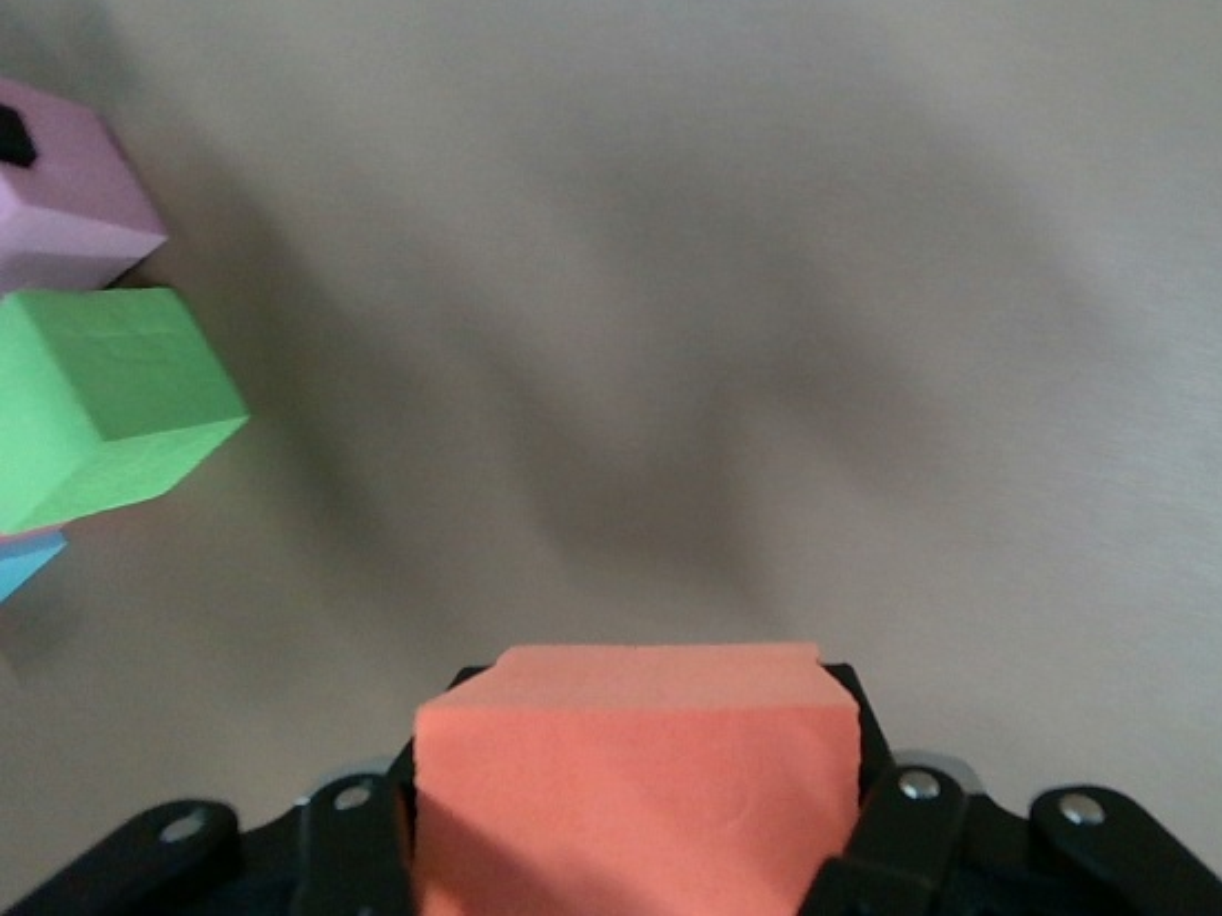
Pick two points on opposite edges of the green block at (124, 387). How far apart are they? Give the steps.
True size ≈ 8.1 cm
Edge pixels: (124, 289), (124, 504)
Apparent size = 504 - 289 = 215 px
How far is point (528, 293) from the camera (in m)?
0.282
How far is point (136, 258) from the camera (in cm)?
33.0
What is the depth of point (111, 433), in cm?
27.8
